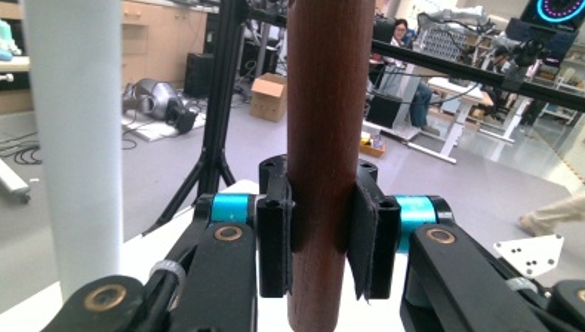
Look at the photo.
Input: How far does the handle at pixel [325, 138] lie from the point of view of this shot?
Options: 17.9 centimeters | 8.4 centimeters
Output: 8.4 centimeters
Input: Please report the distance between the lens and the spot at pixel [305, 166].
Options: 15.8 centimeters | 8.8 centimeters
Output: 8.8 centimeters
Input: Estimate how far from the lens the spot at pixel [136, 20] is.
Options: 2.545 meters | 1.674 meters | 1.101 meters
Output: 2.545 meters
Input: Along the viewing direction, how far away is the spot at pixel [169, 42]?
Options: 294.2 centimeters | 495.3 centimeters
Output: 294.2 centimeters
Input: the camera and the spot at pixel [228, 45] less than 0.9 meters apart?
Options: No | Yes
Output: No
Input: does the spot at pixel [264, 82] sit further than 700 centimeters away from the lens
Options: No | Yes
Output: No
